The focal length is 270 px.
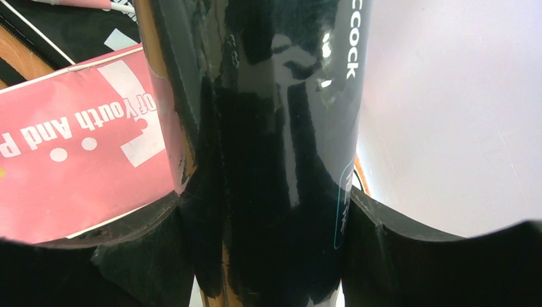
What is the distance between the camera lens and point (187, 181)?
8.4cm

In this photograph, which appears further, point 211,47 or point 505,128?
point 505,128

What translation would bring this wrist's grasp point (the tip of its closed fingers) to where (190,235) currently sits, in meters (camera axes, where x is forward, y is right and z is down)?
(-0.051, -0.022, 0.012)

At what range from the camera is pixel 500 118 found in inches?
16.99

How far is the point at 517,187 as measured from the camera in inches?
16.86

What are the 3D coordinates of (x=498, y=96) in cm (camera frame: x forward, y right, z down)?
(43.0, 36.5, -8.8)

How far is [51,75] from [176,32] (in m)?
0.242

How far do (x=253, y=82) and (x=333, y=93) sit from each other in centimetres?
2.2

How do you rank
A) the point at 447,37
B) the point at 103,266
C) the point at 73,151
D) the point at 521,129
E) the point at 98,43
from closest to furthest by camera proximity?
the point at 103,266 → the point at 73,151 → the point at 98,43 → the point at 521,129 → the point at 447,37

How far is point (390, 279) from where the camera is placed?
7.7 cm

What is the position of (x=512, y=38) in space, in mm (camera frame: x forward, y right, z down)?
(412, 369, -172)

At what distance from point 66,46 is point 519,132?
1.997ft

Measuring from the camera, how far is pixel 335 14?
2.56 inches

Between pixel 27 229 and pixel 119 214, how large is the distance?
6.3 cm

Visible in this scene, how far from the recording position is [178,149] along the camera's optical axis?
0.265 feet

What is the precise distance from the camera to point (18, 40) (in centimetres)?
24.8

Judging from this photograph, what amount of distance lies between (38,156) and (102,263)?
0.220 m

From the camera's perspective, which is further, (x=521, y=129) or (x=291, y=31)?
(x=521, y=129)

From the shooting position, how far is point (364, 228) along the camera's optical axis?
95 mm

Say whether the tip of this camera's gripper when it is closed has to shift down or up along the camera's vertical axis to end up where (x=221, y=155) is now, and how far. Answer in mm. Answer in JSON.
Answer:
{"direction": "up", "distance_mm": 17}

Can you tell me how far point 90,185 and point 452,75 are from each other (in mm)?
551

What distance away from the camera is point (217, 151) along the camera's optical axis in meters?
0.073

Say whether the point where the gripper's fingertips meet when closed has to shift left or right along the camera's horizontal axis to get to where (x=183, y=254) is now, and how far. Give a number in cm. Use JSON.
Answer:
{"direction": "left", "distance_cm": 2.9}

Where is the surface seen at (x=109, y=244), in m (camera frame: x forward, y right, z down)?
(0.065, -0.038, 0.022)

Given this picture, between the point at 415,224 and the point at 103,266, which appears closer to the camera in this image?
the point at 103,266

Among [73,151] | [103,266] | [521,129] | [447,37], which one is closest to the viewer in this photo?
[103,266]

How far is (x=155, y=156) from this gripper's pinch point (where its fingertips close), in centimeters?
17.1
